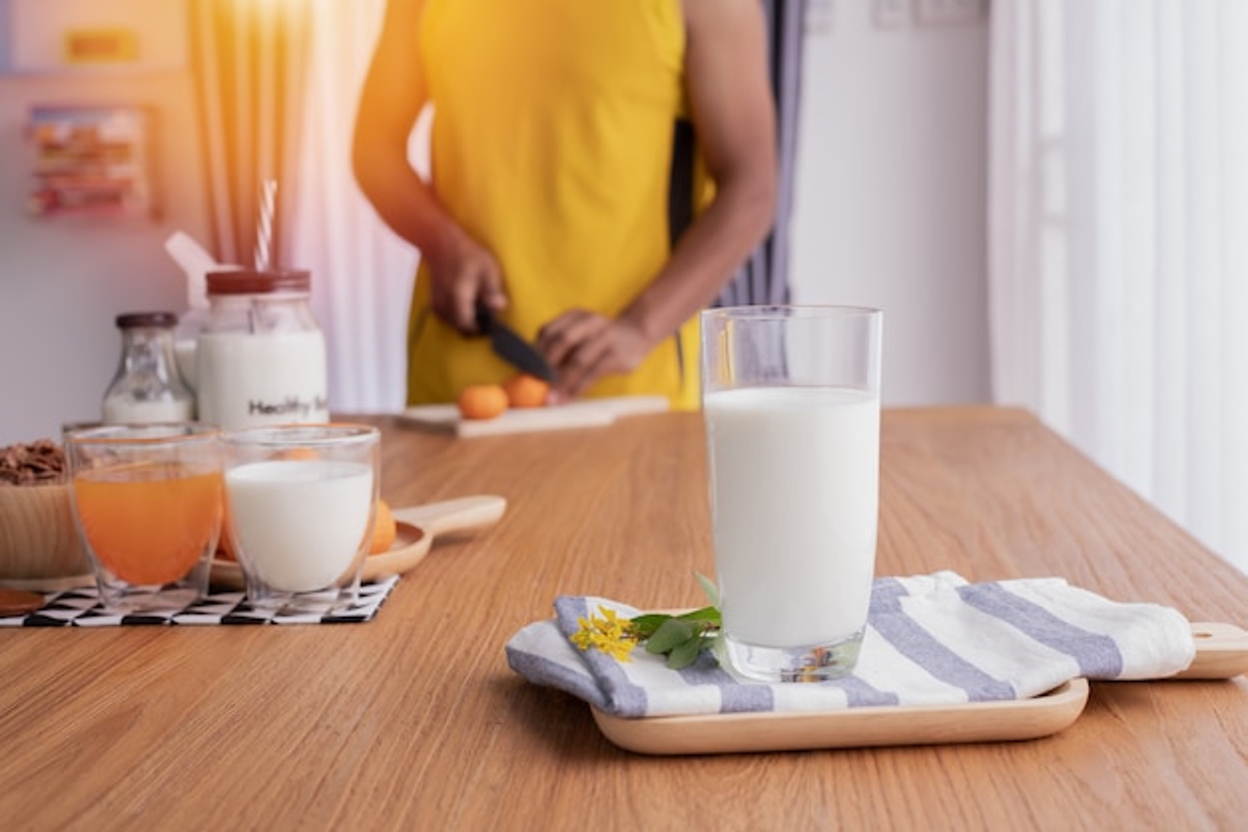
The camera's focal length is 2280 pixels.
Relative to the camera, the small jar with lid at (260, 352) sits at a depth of 138.8 centimetres.
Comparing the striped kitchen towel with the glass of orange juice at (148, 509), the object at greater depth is the glass of orange juice.
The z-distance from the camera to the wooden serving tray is 84.7 centimetres.
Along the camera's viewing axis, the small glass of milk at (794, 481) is 89.3 centimetres out.
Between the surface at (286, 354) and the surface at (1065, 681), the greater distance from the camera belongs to the surface at (286, 354).
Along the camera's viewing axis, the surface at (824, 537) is 89.5 centimetres out.
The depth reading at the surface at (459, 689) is 93.9 centimetres.
